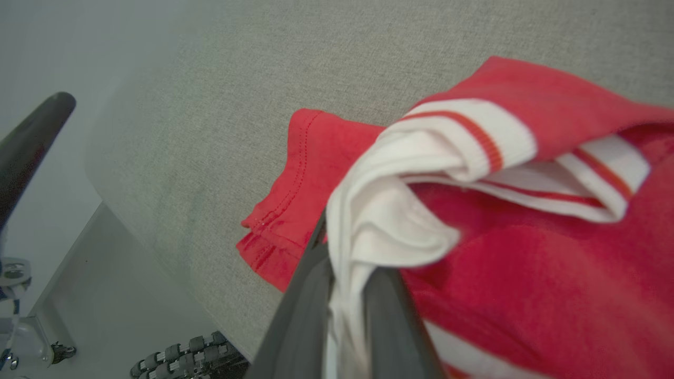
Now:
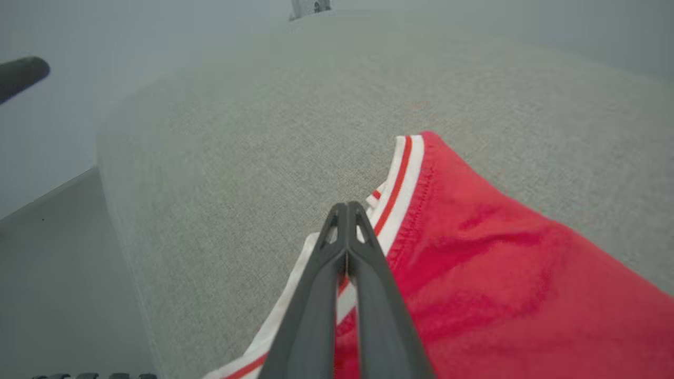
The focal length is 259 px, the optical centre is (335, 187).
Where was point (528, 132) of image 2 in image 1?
[409, 21]
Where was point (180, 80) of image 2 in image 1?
[124, 94]
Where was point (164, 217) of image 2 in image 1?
[158, 209]
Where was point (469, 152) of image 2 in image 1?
[362, 61]
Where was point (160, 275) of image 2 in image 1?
[173, 249]
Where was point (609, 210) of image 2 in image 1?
[474, 66]
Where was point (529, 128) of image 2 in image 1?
[410, 17]
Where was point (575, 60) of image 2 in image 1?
out of view
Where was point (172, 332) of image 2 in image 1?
[196, 280]
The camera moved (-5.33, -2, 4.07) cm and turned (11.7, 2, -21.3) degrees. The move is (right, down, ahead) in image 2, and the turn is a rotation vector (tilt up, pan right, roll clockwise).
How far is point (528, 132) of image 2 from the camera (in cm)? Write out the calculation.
Same point in image 1: (409, 21)
Lens distortion: small
Without the rotation = (409, 21) rotated by (-11.7, -2, 21.3) degrees = (434, 120)
Parallax in x = 434 − 528 = -94 px
Pixels from centre = 434 − 335 = 99 px
Depth = (focal length × move right − pixels from centre × move ahead) ÷ parallax = (259 × (-5.33) − 99 × 4.07) ÷ (-94) = (-1380.47 − 402.93) ÷ (-94) = -1783.4 ÷ (-94) = 19.0 cm
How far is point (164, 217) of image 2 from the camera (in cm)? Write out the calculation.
Same point in image 1: (158, 209)
Lens distortion: small
Without the rotation = (158, 209) rotated by (-11.7, -2, 21.3) degrees = (137, 192)
Parallax in x = 137 − 164 = -27 px
Pixels from centre = 137 − 335 = -198 px
Depth = (focal length × move right − pixels from centre × move ahead) ÷ parallax = (259 × (-5.33) − (-198) × 4.07) ÷ (-27) = (-1380.47 − (-805.86)) ÷ (-27) = -574.61 ÷ (-27) = 21.3 cm
